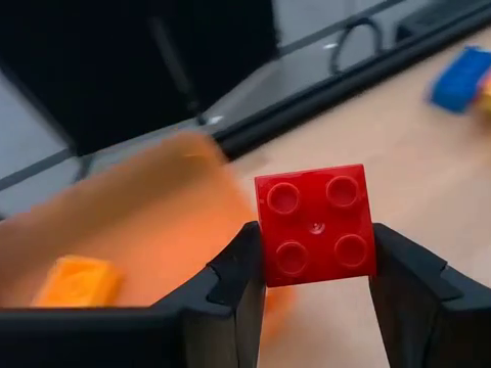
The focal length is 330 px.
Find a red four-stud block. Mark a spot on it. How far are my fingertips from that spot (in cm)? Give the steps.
Where the fingertips would meet: pixel (309, 245), depth ≈ 11.0 cm
Red four-stud block: pixel (314, 222), depth ≈ 9.1 cm
Forward = object depth - fingertip depth = 9.1 - 11.0 = -1.9 cm
Right of the fingertips ≈ 0.0 cm
Down from the fingertips ≈ -0.9 cm
Distance = √(forward² + right² + down²) = √((-1.9)² + 0.0² + (-0.9)²) = 2.1 cm
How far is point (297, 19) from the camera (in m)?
1.868
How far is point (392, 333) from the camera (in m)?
0.076
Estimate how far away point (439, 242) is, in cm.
22.0
